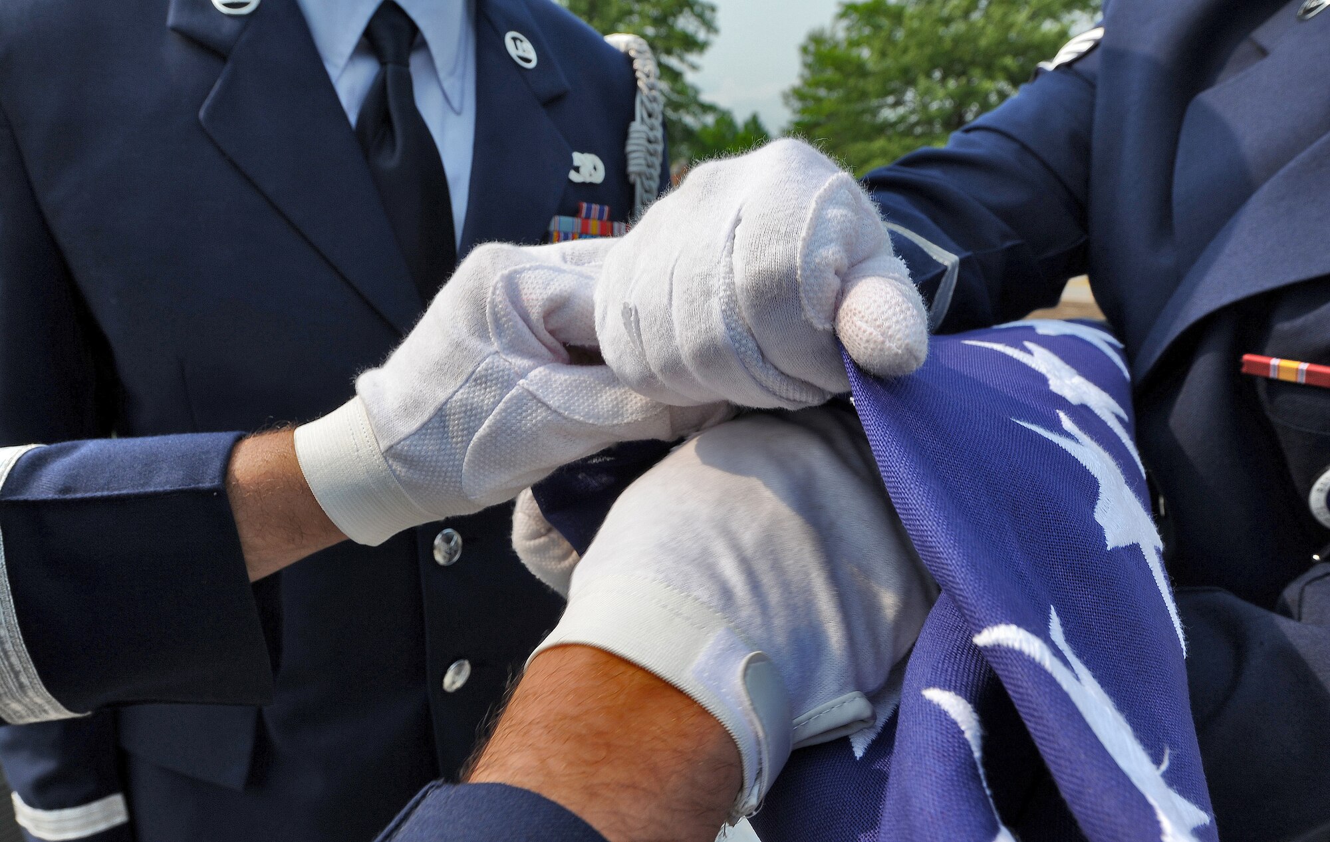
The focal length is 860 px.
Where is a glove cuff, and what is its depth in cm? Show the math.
Pixel: (687, 666)
Opposite edges: (581, 584), (789, 749)
Size in the image = √((789 − 581)² + (749 − 584)²) = 265 px
Actual size ≈ 9.1 cm
Distance from the camera = focal length × actual size / size in the image = 860 × 9.1 / 265 = 29.5 cm
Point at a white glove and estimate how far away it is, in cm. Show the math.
Pixel: (479, 399)
Opposite edges: (319, 499), (610, 243)
Size in the image = √((610 − 319)² + (499 − 243)²) = 388 px
Actual size ≈ 17.6 cm
Distance from the camera = focal length × actual size / size in the image = 860 × 17.6 / 388 = 39.0 cm
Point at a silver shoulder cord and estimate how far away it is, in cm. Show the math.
Pixel: (644, 121)
Opposite edges: (638, 36), (640, 214)
Size in the image = √((640 − 638)² + (214 − 36)²) = 178 px
Actual size ≈ 15.1 cm
Distance from the camera = focal length × actual size / size in the image = 860 × 15.1 / 178 = 73.0 cm
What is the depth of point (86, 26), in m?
0.513
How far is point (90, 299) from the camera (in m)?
0.522
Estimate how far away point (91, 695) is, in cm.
41.3
